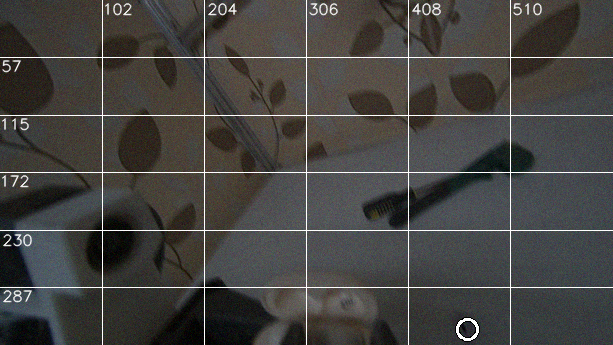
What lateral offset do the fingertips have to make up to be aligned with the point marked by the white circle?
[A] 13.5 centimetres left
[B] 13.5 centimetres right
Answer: B
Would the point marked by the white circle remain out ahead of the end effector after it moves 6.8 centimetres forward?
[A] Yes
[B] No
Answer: A
